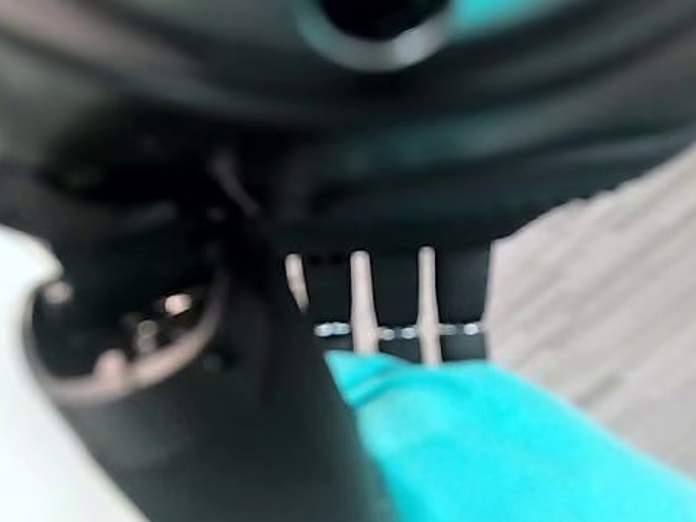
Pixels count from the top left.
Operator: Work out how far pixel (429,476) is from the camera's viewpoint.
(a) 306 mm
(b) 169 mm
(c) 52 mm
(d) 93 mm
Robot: d
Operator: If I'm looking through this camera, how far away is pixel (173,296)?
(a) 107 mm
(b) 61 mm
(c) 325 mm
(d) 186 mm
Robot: b
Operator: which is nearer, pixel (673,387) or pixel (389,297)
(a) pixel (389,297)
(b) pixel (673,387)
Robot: a
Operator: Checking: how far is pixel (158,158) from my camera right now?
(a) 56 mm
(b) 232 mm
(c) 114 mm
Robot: a
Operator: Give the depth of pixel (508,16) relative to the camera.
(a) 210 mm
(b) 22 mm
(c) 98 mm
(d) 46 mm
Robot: d
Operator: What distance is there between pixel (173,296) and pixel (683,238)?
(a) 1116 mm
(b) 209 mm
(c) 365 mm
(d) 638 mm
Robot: a
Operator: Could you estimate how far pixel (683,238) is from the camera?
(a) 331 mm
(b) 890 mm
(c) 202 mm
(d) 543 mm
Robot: b
